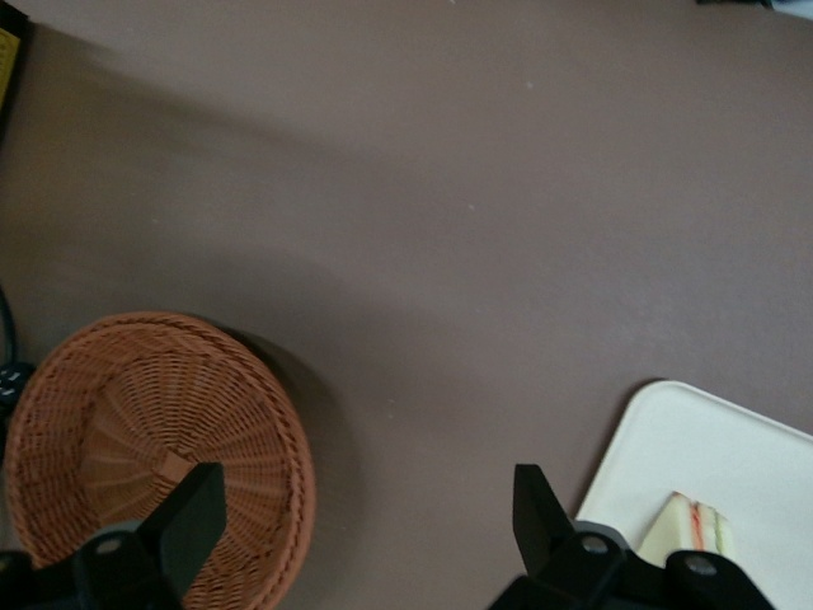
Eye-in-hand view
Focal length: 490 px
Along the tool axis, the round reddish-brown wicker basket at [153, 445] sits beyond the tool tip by 28.3 centimetres.
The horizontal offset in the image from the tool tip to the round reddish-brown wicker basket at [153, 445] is 22.9 centimetres to the left.
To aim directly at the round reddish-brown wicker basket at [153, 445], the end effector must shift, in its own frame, down.
